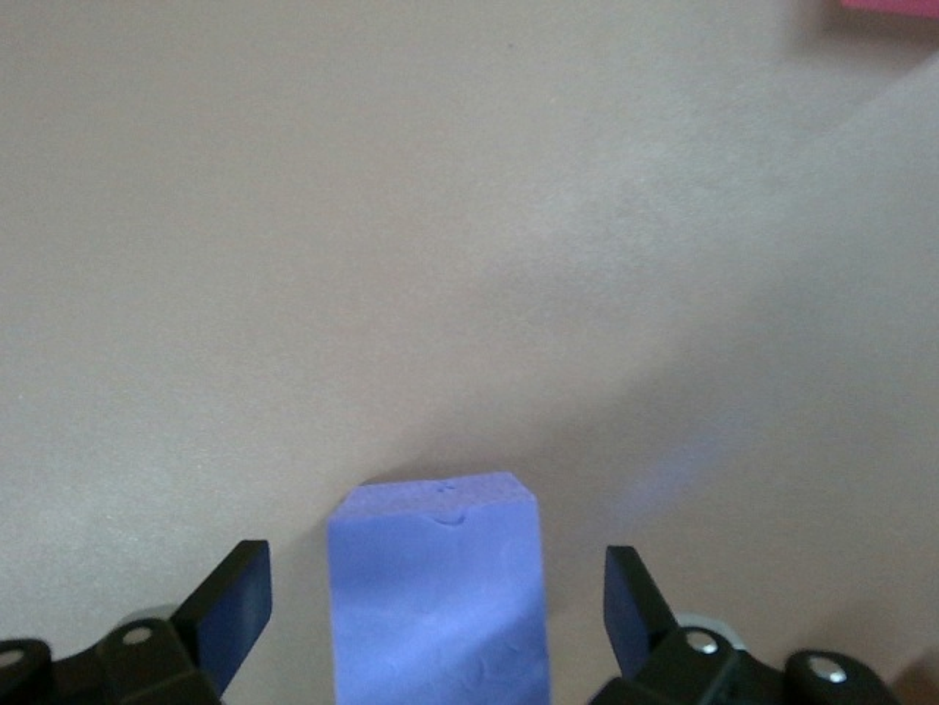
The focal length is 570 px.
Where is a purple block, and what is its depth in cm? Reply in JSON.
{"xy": [435, 558], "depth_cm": 15.5}
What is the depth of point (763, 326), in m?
0.225
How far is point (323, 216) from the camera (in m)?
0.213
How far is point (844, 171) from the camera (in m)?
0.230
